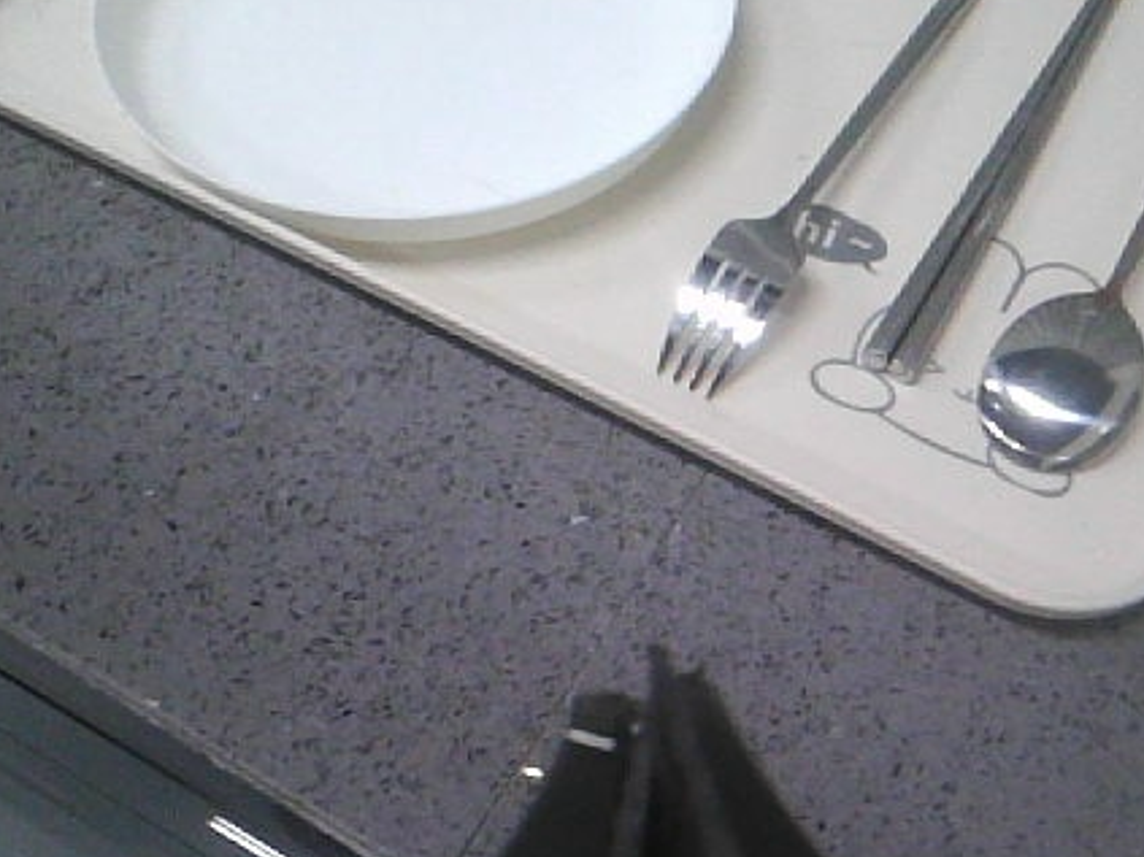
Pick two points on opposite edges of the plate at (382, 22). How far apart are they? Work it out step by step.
Actual size ≈ 18.2 cm
Opposite edges: (93, 25), (731, 25)
Size in the image = 731 - 93 = 638 px
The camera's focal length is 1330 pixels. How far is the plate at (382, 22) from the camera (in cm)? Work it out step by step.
Distance = focal length × actual size / size in the image = 1330 × 18.2 / 638 = 37.9 cm
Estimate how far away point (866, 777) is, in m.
0.282
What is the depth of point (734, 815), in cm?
9.0
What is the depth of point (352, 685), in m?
0.292
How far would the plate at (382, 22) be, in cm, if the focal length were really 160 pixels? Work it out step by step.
Distance = focal length × actual size / size in the image = 160 × 18.2 / 638 = 4.6 cm
